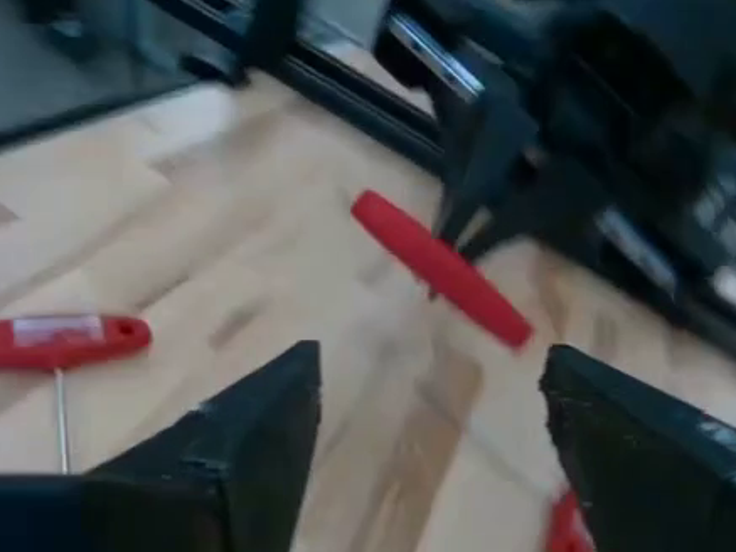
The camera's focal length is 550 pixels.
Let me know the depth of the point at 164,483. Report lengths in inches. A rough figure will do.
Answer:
2
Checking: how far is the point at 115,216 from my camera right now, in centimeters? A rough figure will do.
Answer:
33
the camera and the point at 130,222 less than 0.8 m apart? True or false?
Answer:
True.
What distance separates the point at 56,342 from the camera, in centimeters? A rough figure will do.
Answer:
24
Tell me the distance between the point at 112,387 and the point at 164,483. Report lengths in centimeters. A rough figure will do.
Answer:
22
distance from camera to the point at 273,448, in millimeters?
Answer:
76
